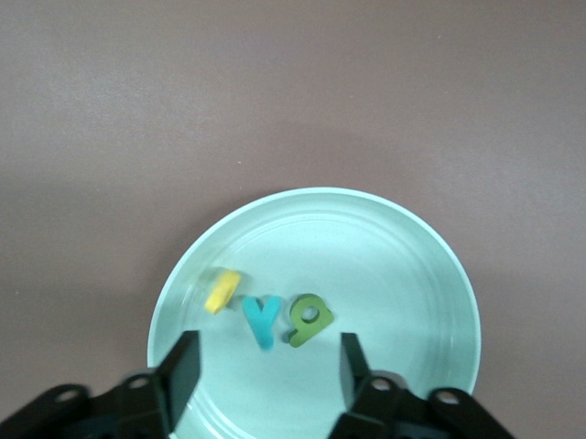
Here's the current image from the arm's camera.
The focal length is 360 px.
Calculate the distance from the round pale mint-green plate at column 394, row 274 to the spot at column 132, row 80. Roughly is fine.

20 cm

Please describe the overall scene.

A round, pale mint-green dish rests on a plain greyish-brown surface. It holds a small yellow piece, a blue piece shaped like the letter Y, and a green piece with a round hole. Two black gripper fingers extend into view from the bottom of the photo.

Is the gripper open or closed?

The gripper is open, with its two black fingers apart.

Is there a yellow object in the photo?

Yes, there is.

